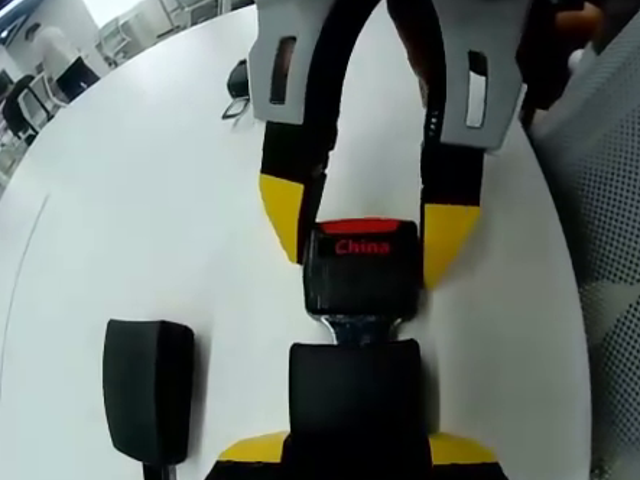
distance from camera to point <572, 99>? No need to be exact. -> 14 centimetres
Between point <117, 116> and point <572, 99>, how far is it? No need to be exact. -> 47 centimetres
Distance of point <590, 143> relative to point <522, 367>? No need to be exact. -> 15 centimetres
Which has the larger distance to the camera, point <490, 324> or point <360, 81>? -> Point <360, 81>
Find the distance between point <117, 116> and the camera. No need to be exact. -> 31 centimetres
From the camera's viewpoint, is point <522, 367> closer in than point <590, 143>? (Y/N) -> Y
